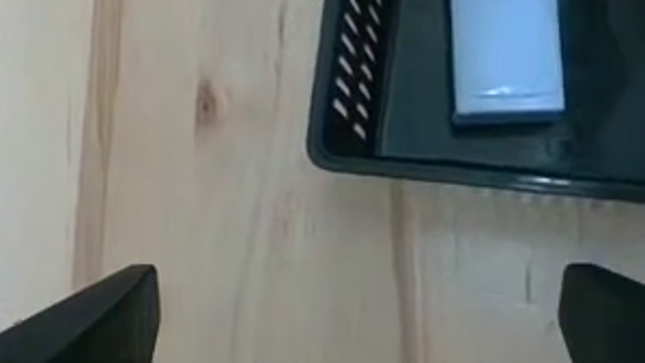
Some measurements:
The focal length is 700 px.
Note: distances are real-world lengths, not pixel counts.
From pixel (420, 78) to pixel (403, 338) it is 3.6 in.
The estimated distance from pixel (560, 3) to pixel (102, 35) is 6.8 in.
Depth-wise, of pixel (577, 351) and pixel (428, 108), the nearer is pixel (577, 351).
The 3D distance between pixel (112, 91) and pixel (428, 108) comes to 4.7 in.
